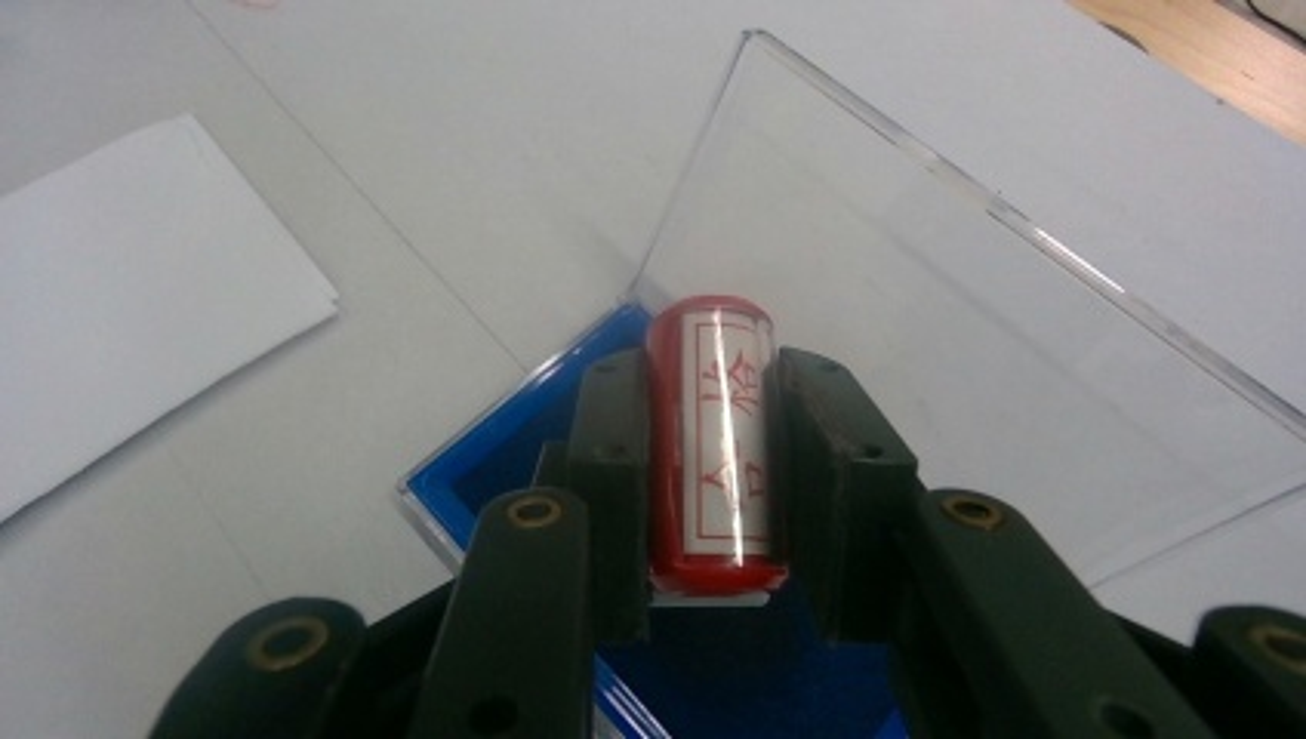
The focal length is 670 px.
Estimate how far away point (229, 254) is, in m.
0.214
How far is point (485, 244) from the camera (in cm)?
22.4
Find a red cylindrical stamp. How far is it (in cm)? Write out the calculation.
Location: (709, 346)
Edges: (713, 296), (717, 592)
Size in the image = √((717 − 713)² + (592 − 296)²) = 296 px
Physical size ≈ 4.6 cm
Depth = focal length × physical size / size in the image = 670 × 4.6 / 296 = 10.4 cm
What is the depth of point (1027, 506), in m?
0.199
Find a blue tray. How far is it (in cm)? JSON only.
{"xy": [737, 672], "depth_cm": 16.1}
